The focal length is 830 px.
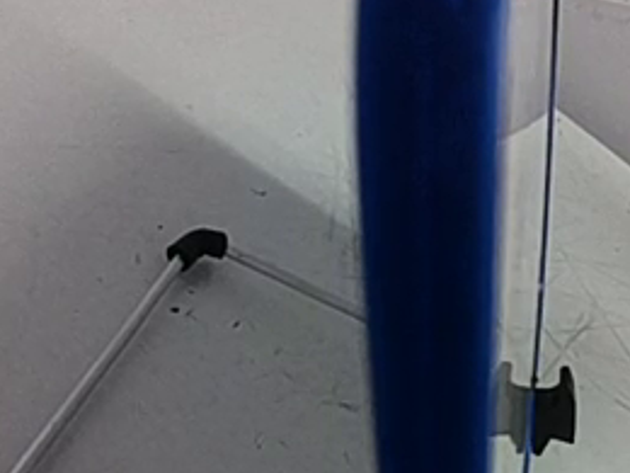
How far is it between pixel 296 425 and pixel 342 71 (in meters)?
0.31

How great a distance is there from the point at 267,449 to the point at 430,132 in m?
0.24

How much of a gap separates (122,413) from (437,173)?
0.762ft

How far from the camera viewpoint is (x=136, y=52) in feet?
1.44

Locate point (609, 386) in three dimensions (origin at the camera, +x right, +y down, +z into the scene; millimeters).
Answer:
(149, 76, 396)

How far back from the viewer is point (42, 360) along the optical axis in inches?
10.16

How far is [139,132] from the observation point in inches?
14.98

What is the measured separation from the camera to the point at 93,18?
1.460ft

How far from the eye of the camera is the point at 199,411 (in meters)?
0.27

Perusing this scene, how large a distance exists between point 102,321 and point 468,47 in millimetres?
259

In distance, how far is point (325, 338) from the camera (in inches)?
12.96

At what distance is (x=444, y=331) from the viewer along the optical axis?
4.3cm

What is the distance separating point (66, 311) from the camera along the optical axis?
278mm

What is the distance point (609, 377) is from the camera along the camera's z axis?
40.4 cm

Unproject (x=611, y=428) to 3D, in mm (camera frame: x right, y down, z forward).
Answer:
(141, 91, 369)

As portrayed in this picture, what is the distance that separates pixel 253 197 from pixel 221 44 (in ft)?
0.48

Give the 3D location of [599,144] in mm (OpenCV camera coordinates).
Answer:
(246, -85, 691)

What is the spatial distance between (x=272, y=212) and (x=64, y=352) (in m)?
0.14
